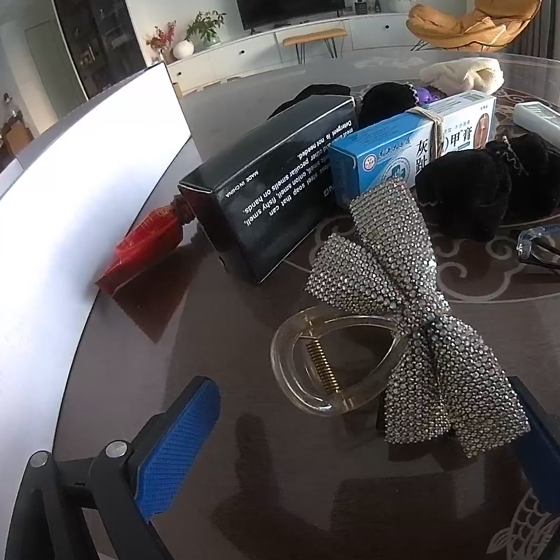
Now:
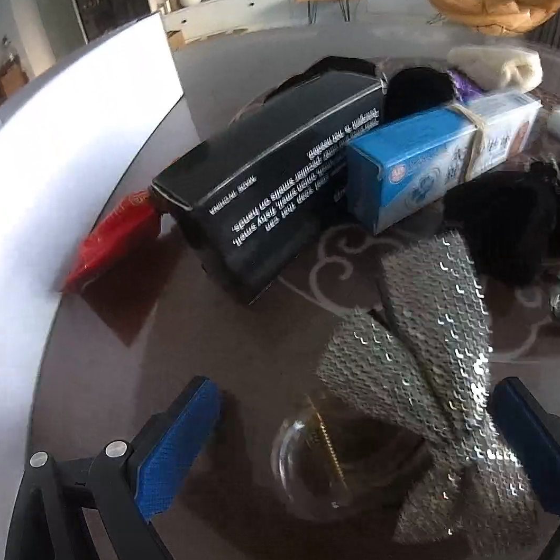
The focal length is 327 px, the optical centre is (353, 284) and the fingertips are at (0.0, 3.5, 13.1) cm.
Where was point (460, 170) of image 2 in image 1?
[428, 159]
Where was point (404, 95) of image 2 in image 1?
[375, 108]
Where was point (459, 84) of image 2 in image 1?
[429, 95]
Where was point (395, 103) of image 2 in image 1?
[367, 114]
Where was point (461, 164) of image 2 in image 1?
[427, 154]
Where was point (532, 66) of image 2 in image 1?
[491, 69]
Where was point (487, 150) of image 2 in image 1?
[449, 141]
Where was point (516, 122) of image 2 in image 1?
[473, 115]
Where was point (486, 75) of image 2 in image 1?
[452, 85]
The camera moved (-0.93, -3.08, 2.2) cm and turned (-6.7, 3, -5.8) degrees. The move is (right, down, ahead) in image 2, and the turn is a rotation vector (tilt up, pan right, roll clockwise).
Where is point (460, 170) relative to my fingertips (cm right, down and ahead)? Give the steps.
Match in image 1: (428, 159)
Lens distortion: large, but it has little effect on this depth
Without the rotation = (428, 159) rotated by (6.7, -3, 5.8) degrees = (428, 123)
Shift in y = 123 - 170 = -47 px
Pixels from centre = 123 - 284 = -161 px
Depth = (focal length * move down - pixels from centre * move ahead) / shift = (327 * (-3.08) - (-161) * 2.2) / (-47) = (-1007.16 - (-354.2)) / (-47) = -652.96 / (-47) = 13.9 cm
Right of the camera ≈ 5.0 cm
Down from the camera ≈ -5.3 cm
Offset = (right, down, depth) - fingertips = (5.0, -5.3, 13.9) - (0.0, 3.5, 13.1) = (5.0, -8.8, 0.8) cm
If I closed now, would that point be between the fingertips? no
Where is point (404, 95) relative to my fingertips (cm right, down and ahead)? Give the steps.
Match in image 1: (375, 108)
Lens distortion: large, but it has little effect on this depth
Without the rotation = (375, 108) rotated by (6.7, -3, 5.8) degrees = (380, 59)
Shift in y = 59 - 95 = -36 px
Pixels from centre = 59 - 284 = -225 px
Depth = (focal length * move down - pixels from centre * move ahead) / shift = (327 * (-3.08) - (-225) * 2.2) / (-36) = (-1007.16 - (-495)) / (-36) = -512.16 / (-36) = 14.2 cm
Right of the camera ≈ 2.6 cm
Down from the camera ≈ -9.3 cm
Offset = (right, down, depth) - fingertips = (2.6, -9.3, 14.2) - (0.0, 3.5, 13.1) = (2.6, -12.8, 1.1) cm
If I closed now, would that point be between the fingertips? no
